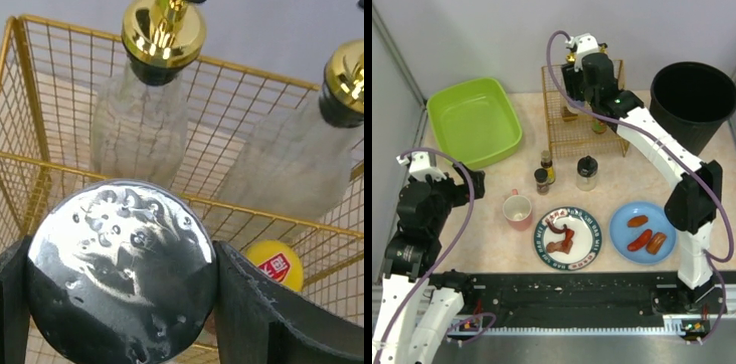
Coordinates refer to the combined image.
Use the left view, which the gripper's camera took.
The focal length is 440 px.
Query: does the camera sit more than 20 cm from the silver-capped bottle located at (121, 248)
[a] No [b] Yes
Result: a
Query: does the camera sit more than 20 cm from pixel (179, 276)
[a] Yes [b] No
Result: b
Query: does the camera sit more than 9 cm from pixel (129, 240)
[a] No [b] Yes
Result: b
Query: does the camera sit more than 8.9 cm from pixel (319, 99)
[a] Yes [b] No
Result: a
